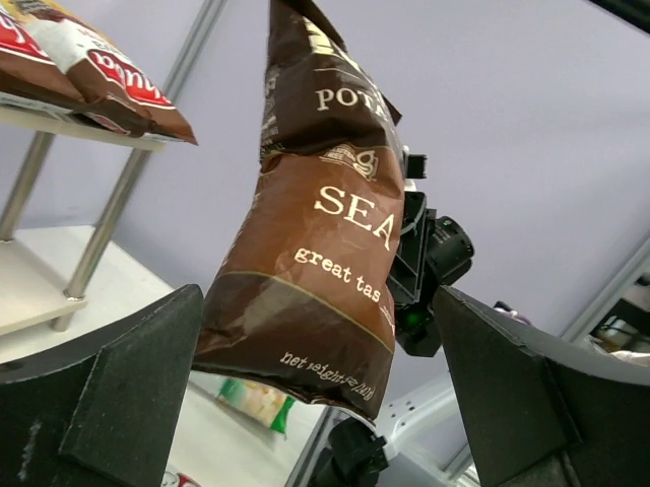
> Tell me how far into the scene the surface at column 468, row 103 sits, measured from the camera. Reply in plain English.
Roughly 78.1 cm from the viewpoint.
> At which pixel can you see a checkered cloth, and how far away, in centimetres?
I don't see a checkered cloth.
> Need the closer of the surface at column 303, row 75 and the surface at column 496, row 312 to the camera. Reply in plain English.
Should be the surface at column 496, row 312.
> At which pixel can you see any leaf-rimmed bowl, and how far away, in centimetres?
I can't spot any leaf-rimmed bowl.
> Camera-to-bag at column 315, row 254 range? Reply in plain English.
Depth: 17.5 cm.
